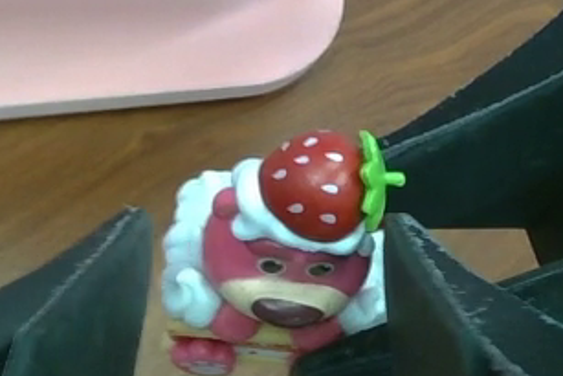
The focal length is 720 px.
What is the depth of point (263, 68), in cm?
42.2
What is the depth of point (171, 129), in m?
0.41
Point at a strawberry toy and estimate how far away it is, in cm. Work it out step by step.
Location: (327, 178)
Opposite edges: (283, 221), (378, 149)
Apparent size = √((378 − 283)² + (221 − 149)²) = 119 px
Actual size ≈ 2.3 cm
Distance from the camera = focal length × actual size ÷ apparent size = 720 × 2.3 ÷ 119 = 13.9 cm
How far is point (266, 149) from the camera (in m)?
0.43
